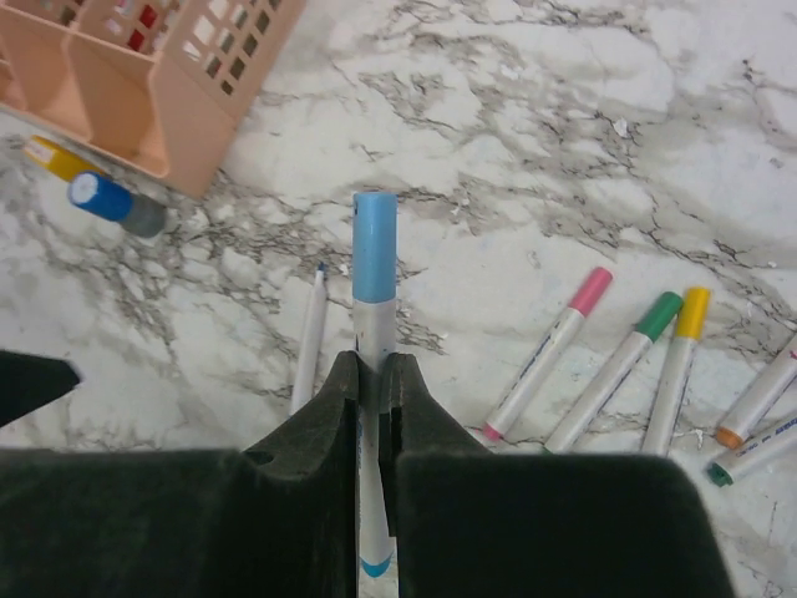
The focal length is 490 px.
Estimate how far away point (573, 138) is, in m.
0.322
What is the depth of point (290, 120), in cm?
38.0
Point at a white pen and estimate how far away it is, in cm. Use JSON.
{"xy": [316, 305], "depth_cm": 33.9}
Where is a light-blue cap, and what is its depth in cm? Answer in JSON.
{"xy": [375, 208], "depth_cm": 13.3}
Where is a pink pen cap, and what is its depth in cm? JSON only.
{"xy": [599, 279], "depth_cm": 29.3}
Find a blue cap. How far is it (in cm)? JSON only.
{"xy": [95, 193], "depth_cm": 33.1}
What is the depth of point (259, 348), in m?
0.349
